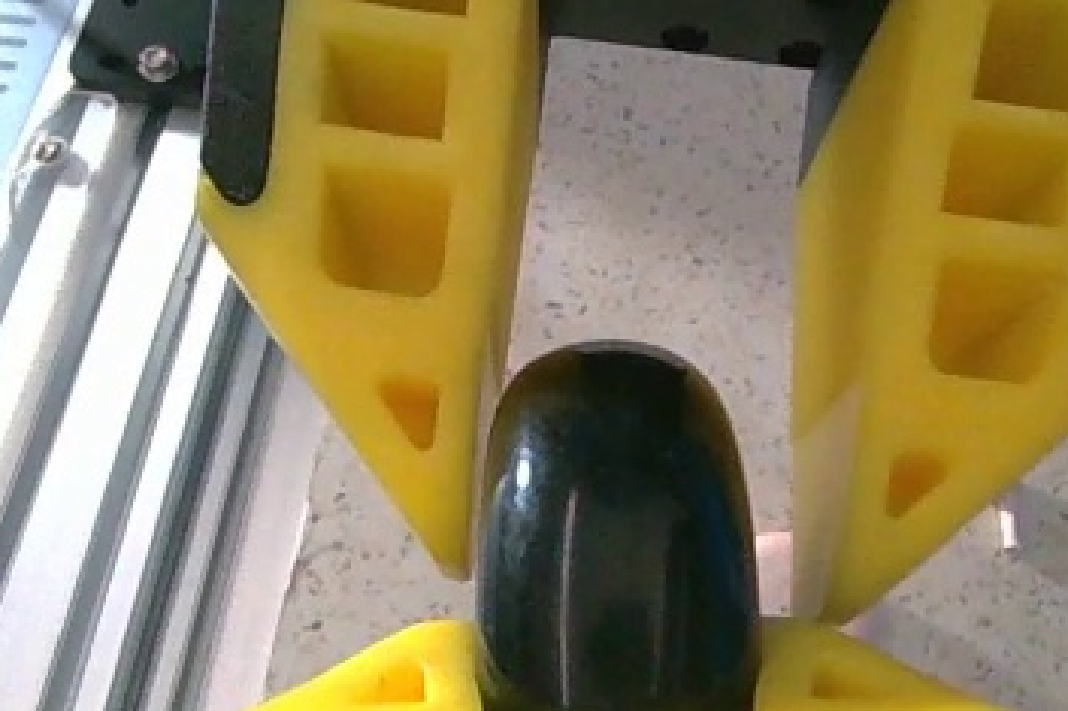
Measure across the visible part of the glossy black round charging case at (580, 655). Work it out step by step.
Real span: about 1.8 cm
Opposite edges: (479, 655), (757, 655)
Span in pixels = 757 - 479 = 278 px
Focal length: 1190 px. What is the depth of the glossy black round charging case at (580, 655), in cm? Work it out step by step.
Depth = focal length * real span / span in pixels = 1190 * 1.8 / 278 = 7.7 cm
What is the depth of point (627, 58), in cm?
46.6
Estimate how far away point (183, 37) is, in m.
0.440
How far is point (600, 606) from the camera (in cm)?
7.5
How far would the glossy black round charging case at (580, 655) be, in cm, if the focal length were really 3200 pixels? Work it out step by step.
Depth = focal length * real span / span in pixels = 3200 * 1.8 / 278 = 20.7 cm
